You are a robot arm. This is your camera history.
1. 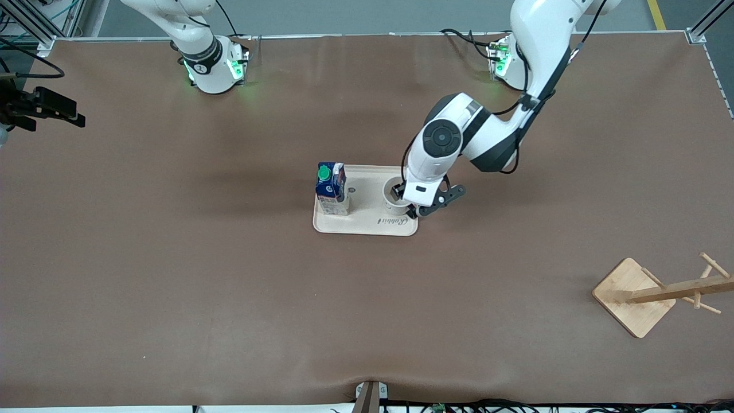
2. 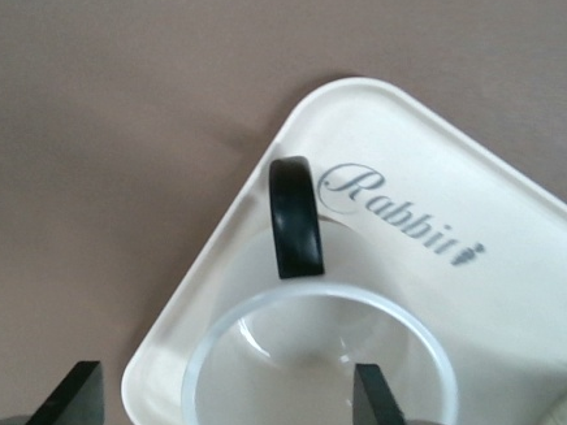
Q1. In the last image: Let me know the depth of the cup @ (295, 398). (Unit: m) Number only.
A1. 0.243

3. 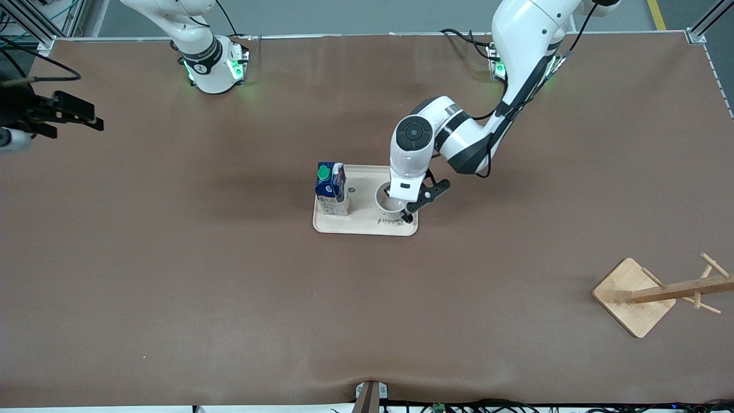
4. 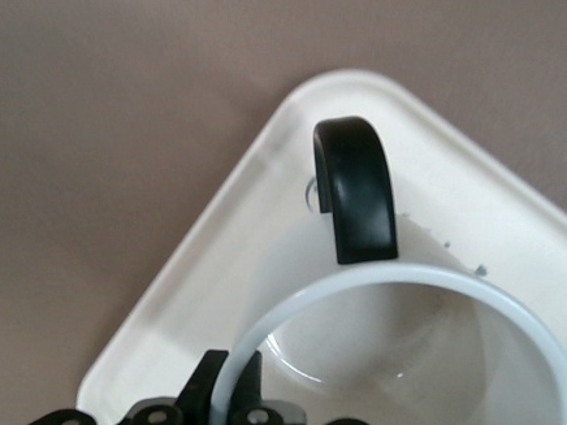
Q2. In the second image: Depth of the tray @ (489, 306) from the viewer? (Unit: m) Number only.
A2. 0.260

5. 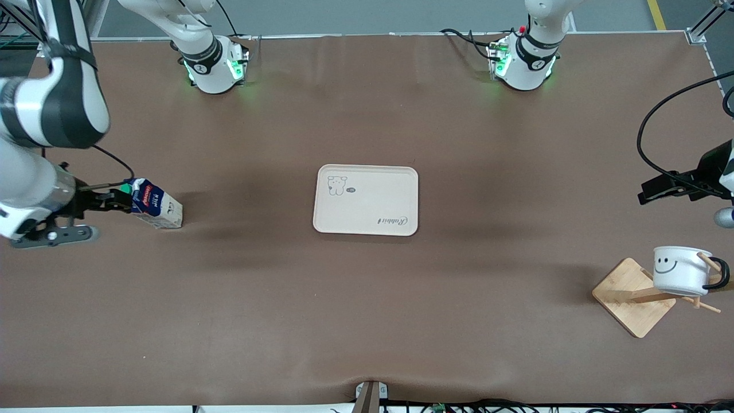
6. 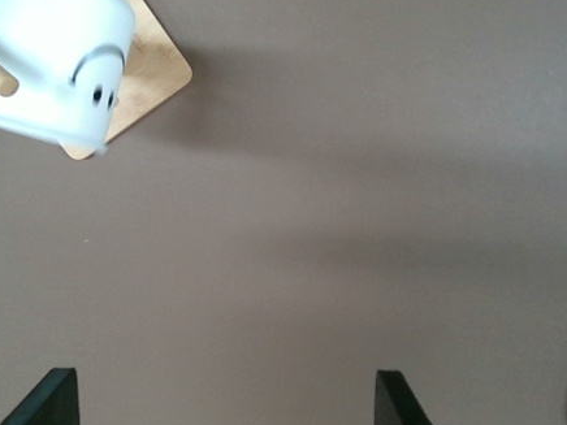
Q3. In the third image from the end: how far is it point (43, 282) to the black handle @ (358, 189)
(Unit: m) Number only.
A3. 0.177

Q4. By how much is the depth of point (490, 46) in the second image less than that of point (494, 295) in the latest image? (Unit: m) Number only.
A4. 0.362

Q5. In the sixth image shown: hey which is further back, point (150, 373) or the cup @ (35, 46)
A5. point (150, 373)

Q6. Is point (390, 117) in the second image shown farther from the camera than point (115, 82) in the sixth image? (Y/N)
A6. N

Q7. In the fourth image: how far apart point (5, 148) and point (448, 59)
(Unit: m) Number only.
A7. 0.198

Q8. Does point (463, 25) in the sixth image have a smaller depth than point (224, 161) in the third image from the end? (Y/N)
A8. N

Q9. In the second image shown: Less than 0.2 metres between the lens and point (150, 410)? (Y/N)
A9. N

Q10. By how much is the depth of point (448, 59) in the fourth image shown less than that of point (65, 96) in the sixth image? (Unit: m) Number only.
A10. 0.051

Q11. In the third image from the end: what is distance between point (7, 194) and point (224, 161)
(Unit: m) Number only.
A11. 0.103

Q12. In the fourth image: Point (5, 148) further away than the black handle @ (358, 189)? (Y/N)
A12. Y

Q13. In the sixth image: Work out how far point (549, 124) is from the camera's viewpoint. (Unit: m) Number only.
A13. 0.556

